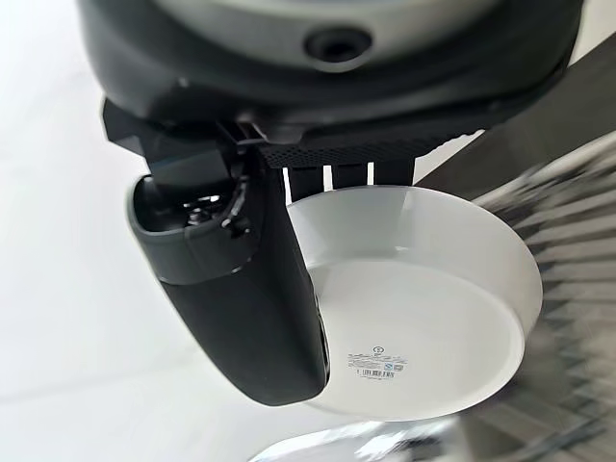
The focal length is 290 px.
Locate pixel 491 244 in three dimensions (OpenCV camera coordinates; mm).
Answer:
(64, 2, 101)

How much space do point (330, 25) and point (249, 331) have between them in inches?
2.30

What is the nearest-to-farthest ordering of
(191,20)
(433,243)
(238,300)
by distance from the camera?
(191,20), (238,300), (433,243)

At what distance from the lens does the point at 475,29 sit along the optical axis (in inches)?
1.60

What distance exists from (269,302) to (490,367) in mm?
109

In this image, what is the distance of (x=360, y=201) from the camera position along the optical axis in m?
0.10

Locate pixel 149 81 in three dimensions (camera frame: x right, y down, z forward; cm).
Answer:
(-2.5, -2.5, 4.6)

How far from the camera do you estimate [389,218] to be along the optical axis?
0.10 meters

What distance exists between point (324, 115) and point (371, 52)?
1.1 cm

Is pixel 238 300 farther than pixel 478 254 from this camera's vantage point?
No

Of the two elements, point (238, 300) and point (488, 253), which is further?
point (488, 253)

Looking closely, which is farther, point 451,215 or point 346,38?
point 451,215

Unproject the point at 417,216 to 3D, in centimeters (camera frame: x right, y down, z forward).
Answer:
(3.6, -0.8, 9.5)

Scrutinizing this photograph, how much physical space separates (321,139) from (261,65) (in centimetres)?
1.8

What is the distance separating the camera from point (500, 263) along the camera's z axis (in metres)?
0.10

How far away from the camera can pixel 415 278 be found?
3.77 inches

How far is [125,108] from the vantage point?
1.94 inches

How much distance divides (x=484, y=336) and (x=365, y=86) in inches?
4.10

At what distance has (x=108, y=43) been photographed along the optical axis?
0.04m

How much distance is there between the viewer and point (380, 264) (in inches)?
3.71

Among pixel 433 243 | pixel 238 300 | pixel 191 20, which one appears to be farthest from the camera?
pixel 433 243

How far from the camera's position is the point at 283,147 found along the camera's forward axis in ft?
0.27

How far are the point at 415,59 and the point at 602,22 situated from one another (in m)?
0.18
